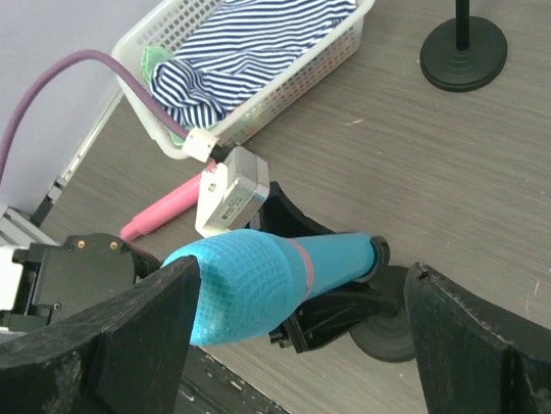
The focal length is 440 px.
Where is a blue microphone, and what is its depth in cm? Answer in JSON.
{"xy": [267, 271], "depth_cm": 18.0}
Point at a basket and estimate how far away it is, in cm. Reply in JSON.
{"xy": [174, 19], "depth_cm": 67.5}
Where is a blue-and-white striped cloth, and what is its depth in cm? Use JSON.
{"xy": [283, 9], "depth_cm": 64.7}
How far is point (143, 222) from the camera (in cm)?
64.8
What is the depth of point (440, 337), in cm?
11.0
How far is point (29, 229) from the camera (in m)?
0.75
